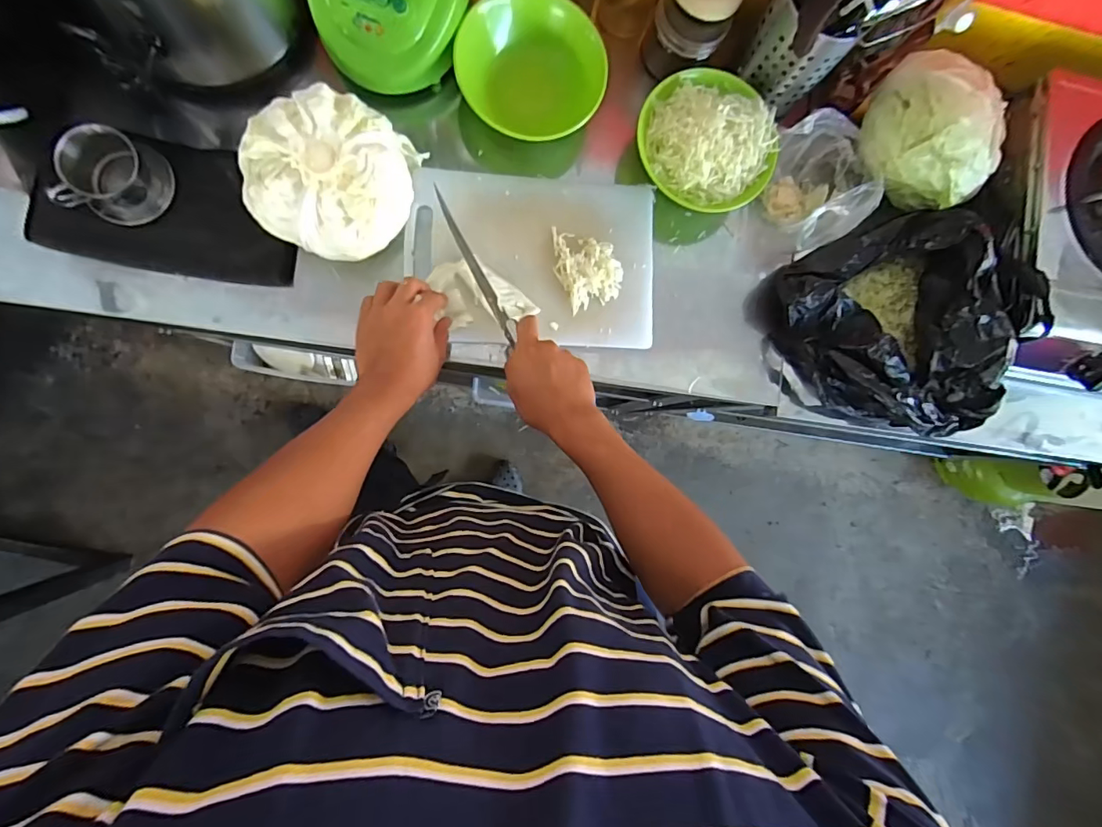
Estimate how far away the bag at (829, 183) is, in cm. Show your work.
Opposite edges: (789, 128), (843, 236)
Actual span ≈ 15.2 cm
Apparent span = √((843 − 789)² + (236 − 128)²) = 121 px
Focal length ≈ 500 px
Distance = focal length × actual span / apparent span = 500 × 15.2 / 121 = 62.8 cm
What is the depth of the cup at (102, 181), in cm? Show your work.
Opposite edges: (52, 154), (174, 197)
Actual span ≈ 13.8 cm
Apparent span = √((174 − 52)² + (197 − 154)²) = 129 px
Distance = focal length × actual span / apparent span = 500 × 13.8 / 129 = 53.5 cm
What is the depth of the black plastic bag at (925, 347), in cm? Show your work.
Opposite edges: (753, 317), (1053, 317)
Actual span ≈ 37.7 cm
Apparent span = 1053 − 753 = 300 px
Distance = focal length × actual span / apparent span = 500 × 37.7 / 300 = 62.8 cm
